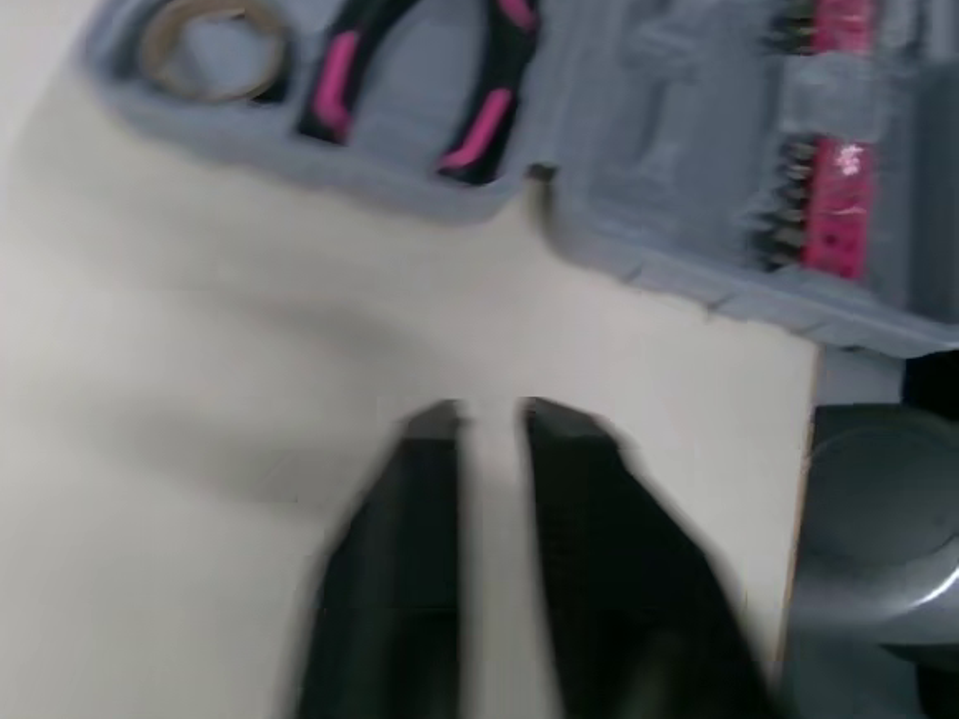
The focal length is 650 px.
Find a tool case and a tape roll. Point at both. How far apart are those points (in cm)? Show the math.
Tool case: at (658, 113), depth ≈ 19.1 cm
Tape roll: at (207, 2), depth ≈ 18.4 cm
Difference in the image plane ≈ 13.5 cm
Depth difference = 19.1 - 18.4 = 0.7 cm
Distance = √(difference in the image plane² + depth difference²) = √(13.5² + 0.7²) = 13.5 cm
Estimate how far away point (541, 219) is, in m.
0.182
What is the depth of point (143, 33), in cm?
17.6
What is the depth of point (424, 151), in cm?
17.8
